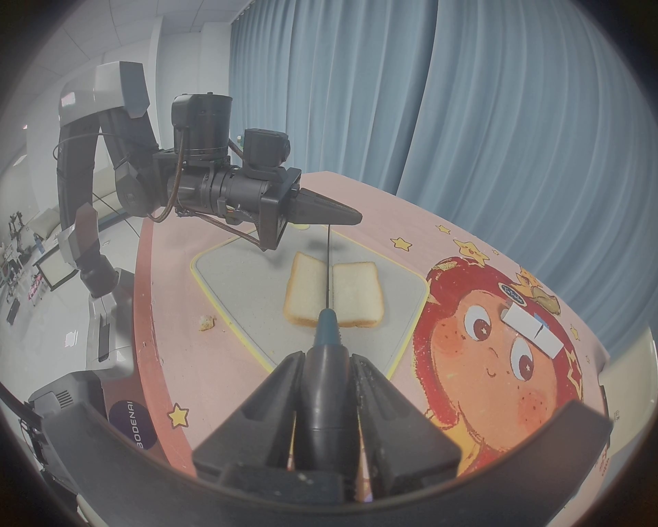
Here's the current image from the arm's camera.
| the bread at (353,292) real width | 5.2 cm |
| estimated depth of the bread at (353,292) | 17.7 cm |
